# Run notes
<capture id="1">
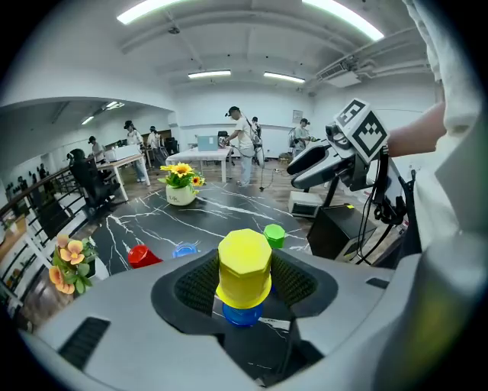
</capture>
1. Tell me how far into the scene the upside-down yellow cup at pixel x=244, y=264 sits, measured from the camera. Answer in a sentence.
Measured from the camera, the upside-down yellow cup at pixel x=244, y=264 is 6.7 centimetres away.
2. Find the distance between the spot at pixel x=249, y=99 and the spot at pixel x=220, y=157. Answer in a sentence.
The spot at pixel x=249, y=99 and the spot at pixel x=220, y=157 are 388.7 centimetres apart.
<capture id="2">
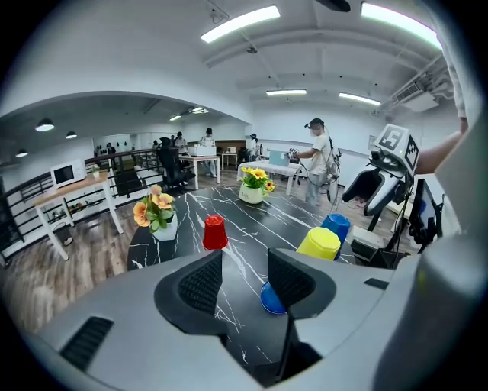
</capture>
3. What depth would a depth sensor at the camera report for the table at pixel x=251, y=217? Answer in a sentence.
Judging by eye, the table at pixel x=251, y=217 is 46.5 centimetres from the camera.
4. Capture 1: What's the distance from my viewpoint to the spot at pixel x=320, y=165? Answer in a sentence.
The spot at pixel x=320, y=165 appears at a camera distance of 17.8 centimetres.
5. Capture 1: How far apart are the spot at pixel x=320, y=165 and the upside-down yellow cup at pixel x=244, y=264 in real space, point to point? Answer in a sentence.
The distance separating the spot at pixel x=320, y=165 and the upside-down yellow cup at pixel x=244, y=264 is roughly 19.8 centimetres.
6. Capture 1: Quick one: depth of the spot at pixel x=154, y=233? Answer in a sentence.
The camera's distance to the spot at pixel x=154, y=233 comes out to 30.8 centimetres.
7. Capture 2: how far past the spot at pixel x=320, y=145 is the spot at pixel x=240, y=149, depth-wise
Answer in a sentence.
With the spot at pixel x=320, y=145 set to zero depth, the spot at pixel x=240, y=149 sits at 361.3 centimetres.
